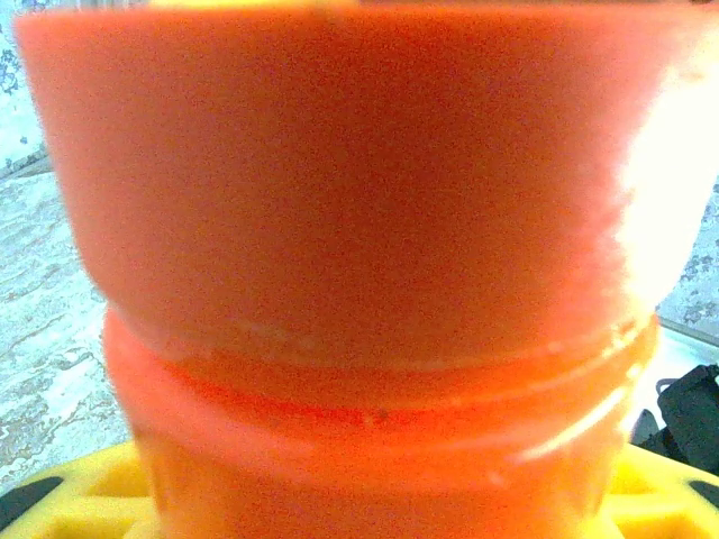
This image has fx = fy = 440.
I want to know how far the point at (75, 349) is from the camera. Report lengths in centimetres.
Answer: 37.5 centimetres
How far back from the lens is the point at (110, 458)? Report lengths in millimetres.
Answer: 68 millimetres
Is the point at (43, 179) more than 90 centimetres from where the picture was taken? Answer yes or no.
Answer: no
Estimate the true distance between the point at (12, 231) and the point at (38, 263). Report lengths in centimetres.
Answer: 5.6 centimetres
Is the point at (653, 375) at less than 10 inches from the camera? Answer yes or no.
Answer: no
